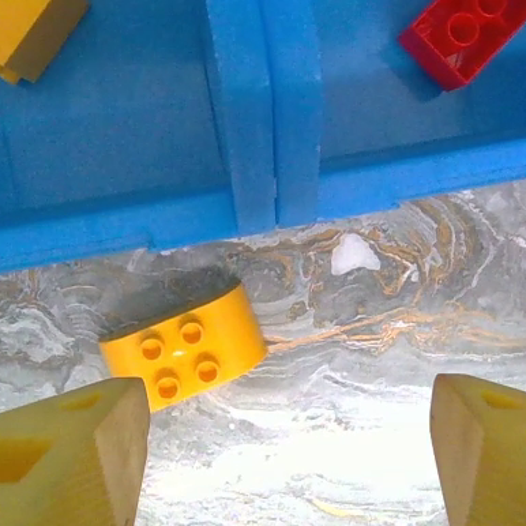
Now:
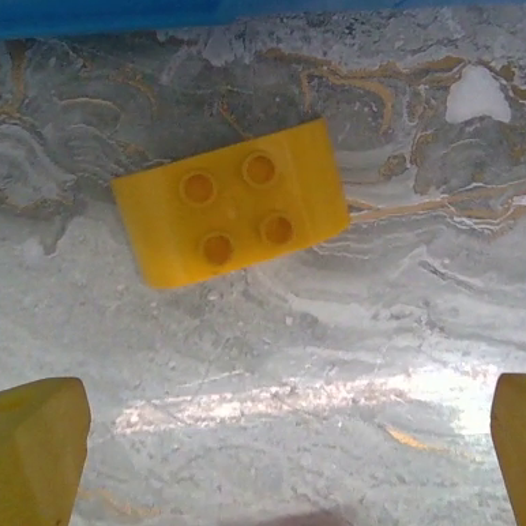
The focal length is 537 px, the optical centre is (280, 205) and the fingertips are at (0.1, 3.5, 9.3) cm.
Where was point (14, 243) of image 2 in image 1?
[35, 387]
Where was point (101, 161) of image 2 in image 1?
[91, 326]
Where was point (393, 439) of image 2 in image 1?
[320, 510]
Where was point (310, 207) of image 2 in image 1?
[235, 348]
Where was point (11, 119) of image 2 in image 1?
[30, 304]
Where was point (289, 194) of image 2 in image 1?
[219, 341]
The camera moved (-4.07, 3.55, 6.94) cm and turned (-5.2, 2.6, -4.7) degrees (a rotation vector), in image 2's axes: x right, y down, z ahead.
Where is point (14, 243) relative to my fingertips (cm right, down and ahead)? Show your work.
Match in image 1: (35, 387)
Lens distortion: small
Without the rotation = (35, 387) rotated by (5.2, -2.6, 4.7) degrees = (-1, 316)
Shift in y = 316 - 243 = 73 px
Pixels from centre = 316 - 205 = 111 px
Depth = (focal length · move down - pixels from centre · move ahead) / shift = (537 · 3.55 - 111 · 6.94) / 73 = (1906.35 - 770.34) / 73 = 1136.01 / 73 = 15.6 cm
Right of the camera = (x - centre x) · depth / focal length = (14 - 280) · 15.6 / 537 = -7.7 cm
Down from the camera = (y - centre y) · depth / focal length = (243 - 205) · 15.6 / 537 = 1.1 cm
Offset = (right, down, depth) - fingertips = (-7.7, 1.1, 15.6) - (0.1, 3.5, 9.3) = (-7.8, -2.4, 6.3) cm
Would closing now pinch that exact spot? no
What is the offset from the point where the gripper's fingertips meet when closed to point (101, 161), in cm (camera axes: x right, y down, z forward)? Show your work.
Match in image 1: (91, 326)
Lens distortion: small
Without the rotation = (91, 326) rotated by (5.2, -2.6, 4.7) degrees = (59, 261)
Shift in y = 261 - 161 = 100 px
Pixels from centre = 261 - 205 = 56 px
Depth = (focal length · move down - pixels from centre · move ahead) / shift = (537 · 3.55 - 56 · 6.94) / 100 = (1906.35 - 388.64) / 100 = 1517.71 / 100 = 15.2 cm
Right of the camera = (x - centre x) · depth / focal length = (101 - 280) · 15.2 / 537 = -5.1 cm
Down from the camera = (y - centre y) · depth / focal length = (161 - 205) · 15.2 / 537 = -1.2 cm
Offset = (right, down, depth) - fingertips = (-5.1, -1.2, 15.2) - (0.1, 3.5, 9.3) = (-5.2, -4.7, 5.9) cm
Would closing now pinch that exact spot? no
